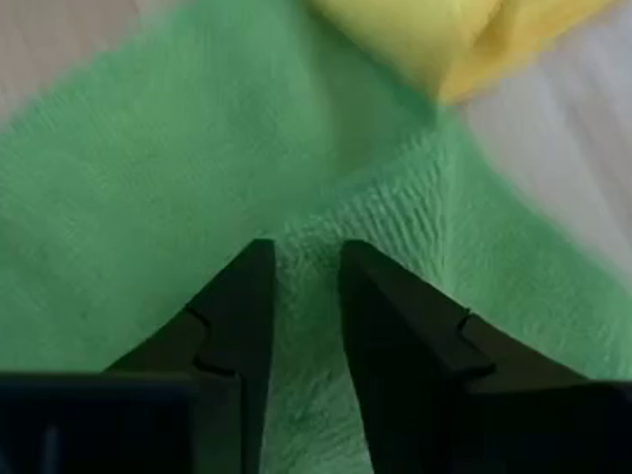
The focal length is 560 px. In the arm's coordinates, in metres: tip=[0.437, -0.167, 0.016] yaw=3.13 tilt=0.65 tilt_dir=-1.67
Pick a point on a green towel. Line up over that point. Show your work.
Green towel: at (304, 229)
Going straight down, the gripper lands at: (305, 273)
Offset right in the image ≈ 0.000 m
Offset up in the image ≈ 0.010 m
Image right, in the arm's axes = (cos(yaw), sin(yaw)) = (cos(3.13), sin(3.13)) = (-1.000, 0.012)
Image up, in the arm's axes = (-sin(yaw), cos(yaw)) = (-0.012, -1.000)
Move = offset right × image right + offset up × image up = 0.000 × (-1.000, 0.012) + 0.010 × (-0.012, -1.000) = (0.000, -0.010) m
Target = tip + move = (0.437, -0.167) + (0.000, -0.010) = (0.437, -0.177) m
Distance to move = √(0.000² + (-0.010)²) = 0.010 m
Already lined up (within 0.02 m)? 0.010 < 0.02, so yes
